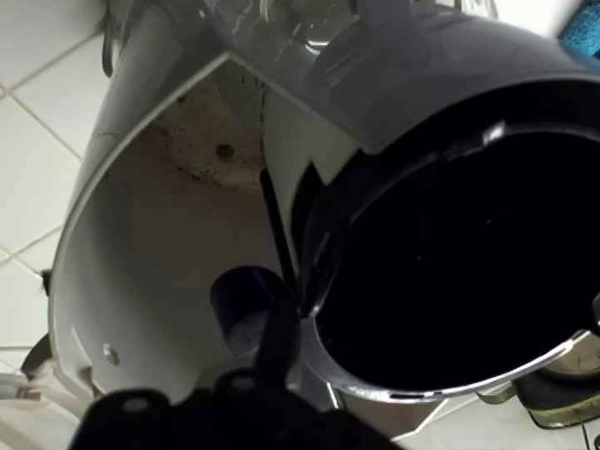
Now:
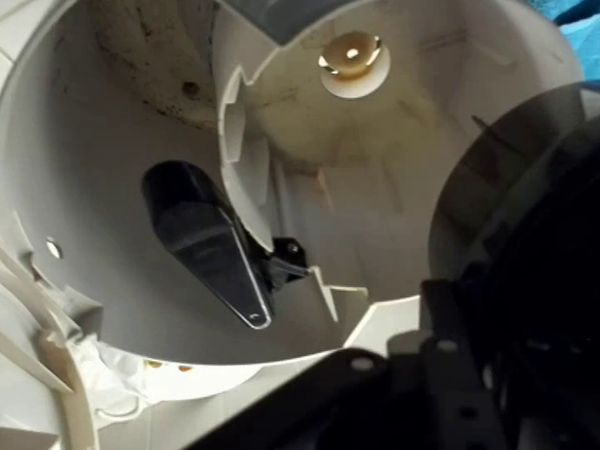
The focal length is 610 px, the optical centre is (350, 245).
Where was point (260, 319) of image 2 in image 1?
hidden
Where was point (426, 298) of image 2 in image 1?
on the gripper
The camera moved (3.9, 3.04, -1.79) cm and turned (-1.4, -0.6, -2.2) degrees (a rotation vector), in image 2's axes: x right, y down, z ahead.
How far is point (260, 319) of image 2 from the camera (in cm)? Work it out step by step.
Same point in image 1: hidden, so can't triangulate
Estimated depth ≈ 29.7 cm
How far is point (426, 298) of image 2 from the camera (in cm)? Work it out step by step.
Same point in image 1: it moves with the camera, so can't triangulate
Estimated depth ≈ 15.7 cm
